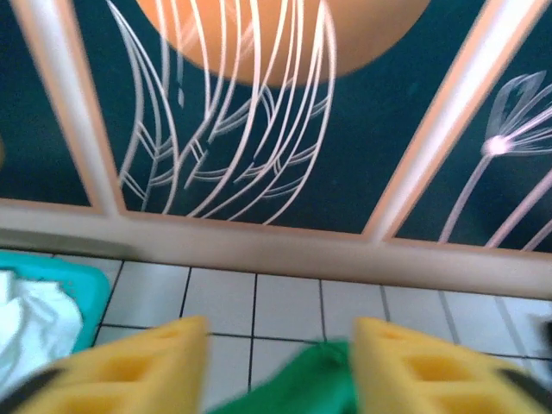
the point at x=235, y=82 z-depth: 29.9 cm
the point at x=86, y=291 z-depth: 37.7 cm
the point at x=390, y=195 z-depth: 40.0 cm
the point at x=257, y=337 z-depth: 46.0 cm
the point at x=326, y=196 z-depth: 40.3 cm
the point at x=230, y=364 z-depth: 43.2 cm
